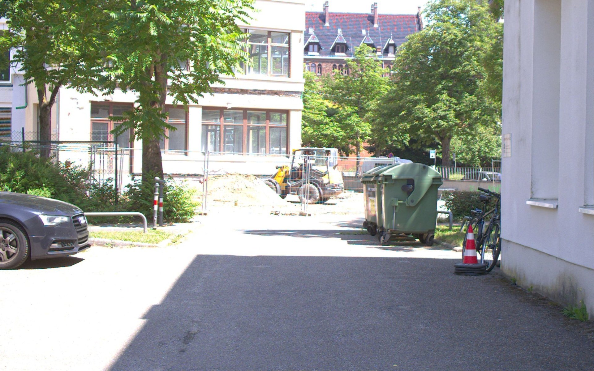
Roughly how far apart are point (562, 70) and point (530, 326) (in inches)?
136

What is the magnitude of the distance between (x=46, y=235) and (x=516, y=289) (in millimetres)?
5907

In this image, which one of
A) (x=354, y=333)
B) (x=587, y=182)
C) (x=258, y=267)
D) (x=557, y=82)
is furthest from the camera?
(x=258, y=267)

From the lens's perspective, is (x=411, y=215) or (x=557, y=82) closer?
(x=557, y=82)

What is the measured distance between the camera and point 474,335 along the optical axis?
892cm

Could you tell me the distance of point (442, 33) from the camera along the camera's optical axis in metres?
63.6

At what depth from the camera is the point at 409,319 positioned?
995cm

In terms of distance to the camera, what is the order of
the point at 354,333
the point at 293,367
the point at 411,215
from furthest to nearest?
the point at 411,215
the point at 354,333
the point at 293,367

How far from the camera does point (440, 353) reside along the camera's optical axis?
8.21 meters

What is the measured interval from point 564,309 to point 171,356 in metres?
4.32

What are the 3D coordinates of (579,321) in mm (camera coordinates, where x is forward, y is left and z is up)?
(9867, -2652, -1294)

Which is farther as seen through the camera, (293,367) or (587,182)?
(587,182)

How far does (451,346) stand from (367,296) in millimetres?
2979

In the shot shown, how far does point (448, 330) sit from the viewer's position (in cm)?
934

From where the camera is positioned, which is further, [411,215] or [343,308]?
[411,215]

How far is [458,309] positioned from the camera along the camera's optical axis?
416 inches

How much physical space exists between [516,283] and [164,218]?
13.1 metres

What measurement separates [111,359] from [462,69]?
58.1 m

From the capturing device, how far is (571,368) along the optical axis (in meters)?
7.71

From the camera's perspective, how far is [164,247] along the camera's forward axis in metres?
17.1

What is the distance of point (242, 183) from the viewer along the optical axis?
44658 mm

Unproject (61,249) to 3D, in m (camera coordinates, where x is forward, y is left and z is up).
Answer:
(13.66, 3.01, -0.87)

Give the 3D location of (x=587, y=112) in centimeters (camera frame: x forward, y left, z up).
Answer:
(998, -275, 65)
